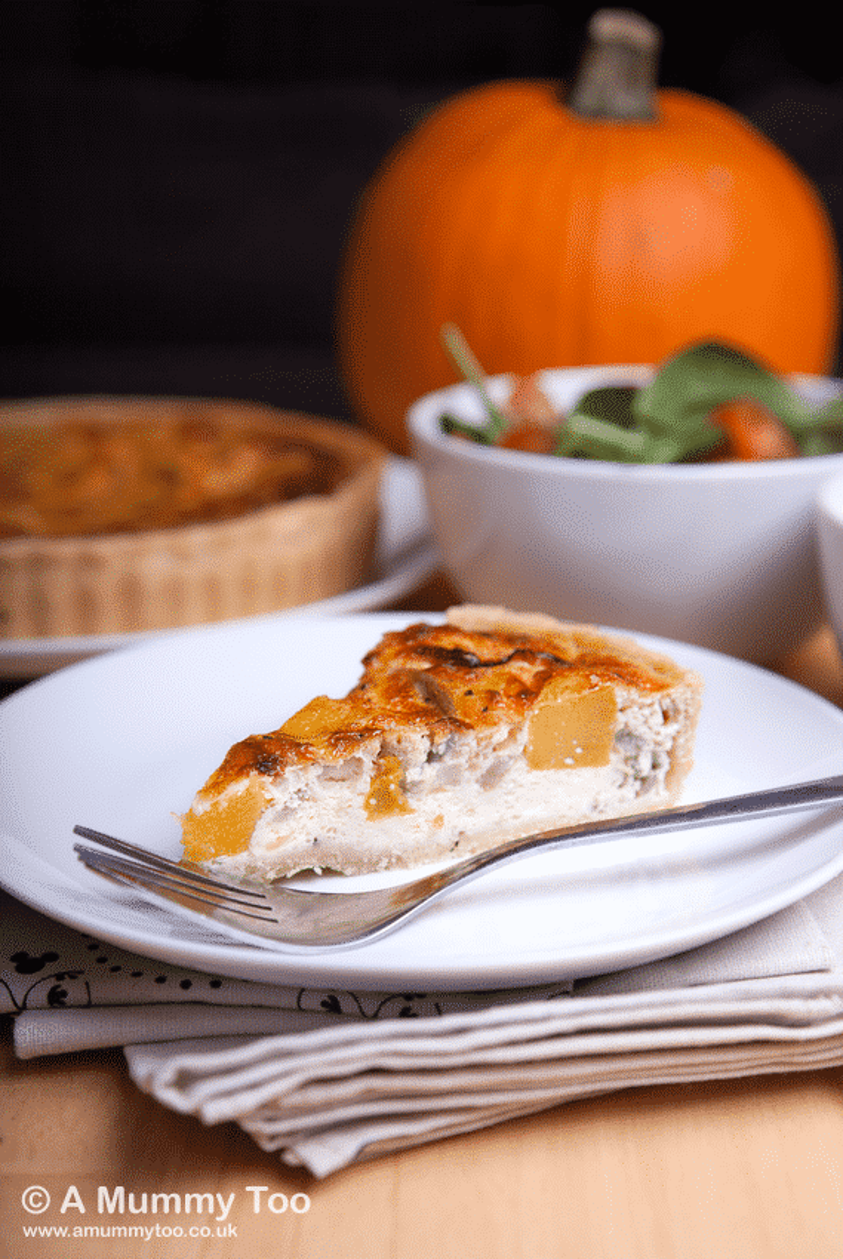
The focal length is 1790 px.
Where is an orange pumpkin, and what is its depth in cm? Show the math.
Location: (578, 237)
Opposite edges: (342, 268), (822, 211)
Span in pixels = √((822 - 342)² + (268 - 211)²) = 483 px
True span ≈ 19.5 cm
Depth = focal length · true span / span in pixels = 1790 · 19.5 / 483 = 72.3 cm
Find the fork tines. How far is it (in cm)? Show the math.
Location: (168, 876)
Opposite edges: (74, 845), (273, 916)
Span in pixels = √((273 - 74)² + (916 - 845)²) = 211 px
True span ≈ 4.2 cm
Depth = focal length · true span / span in pixels = 1790 · 4.2 / 211 = 35.6 cm
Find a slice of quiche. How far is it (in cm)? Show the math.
Location: (454, 748)
Opposite edges: (182, 824), (698, 682)
Span in pixels = √((698 - 182)² + (824 - 682)²) = 535 px
True span ≈ 12.4 cm
Depth = focal length · true span / span in pixels = 1790 · 12.4 / 535 = 41.5 cm
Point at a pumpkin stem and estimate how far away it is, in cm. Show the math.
Location: (618, 68)
Opposite edges: (608, 119), (628, 9)
Span in pixels = √((628 - 608)² + (119 - 9)²) = 112 px
True span ≈ 4.5 cm
Depth = focal length · true span / span in pixels = 1790 · 4.5 / 112 = 71.9 cm
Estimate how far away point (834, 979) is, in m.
0.355
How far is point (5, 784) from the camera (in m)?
0.397
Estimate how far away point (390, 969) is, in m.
0.337
